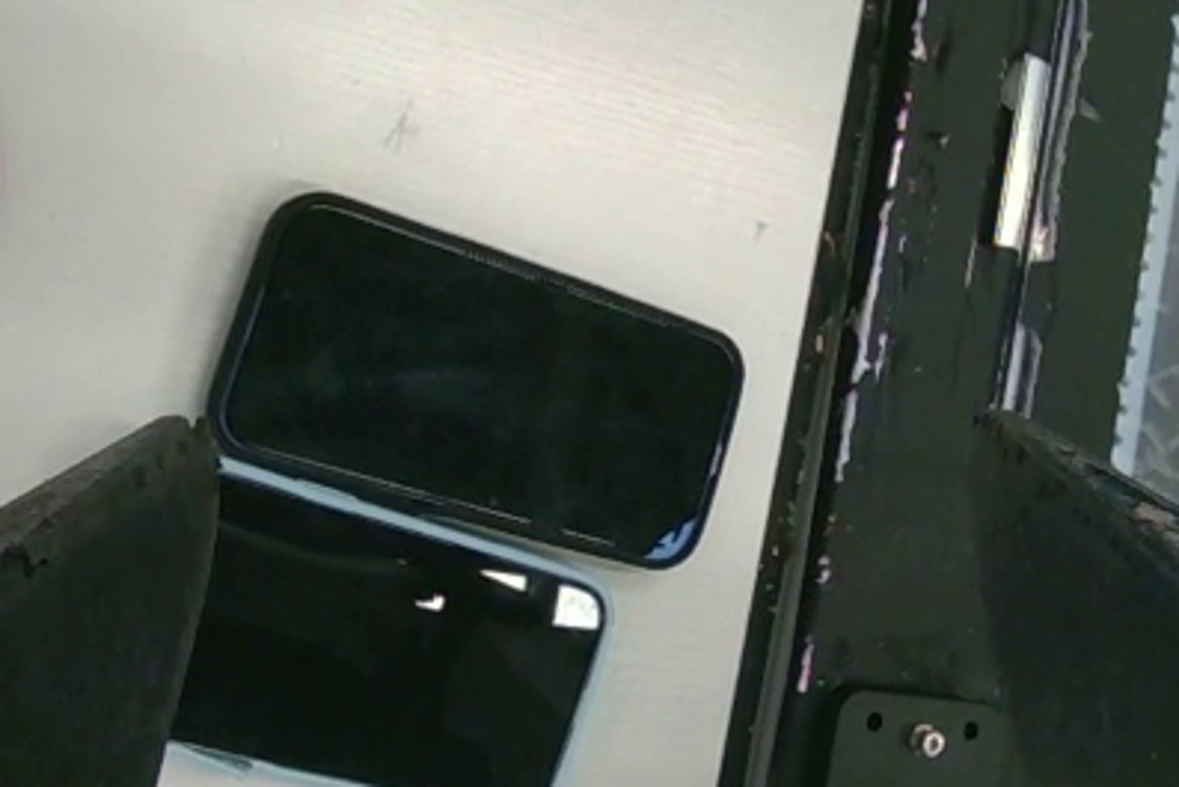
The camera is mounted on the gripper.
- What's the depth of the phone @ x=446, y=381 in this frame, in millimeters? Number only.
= 360
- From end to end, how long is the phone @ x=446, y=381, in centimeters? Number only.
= 14.9
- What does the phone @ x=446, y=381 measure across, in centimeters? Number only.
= 7.4
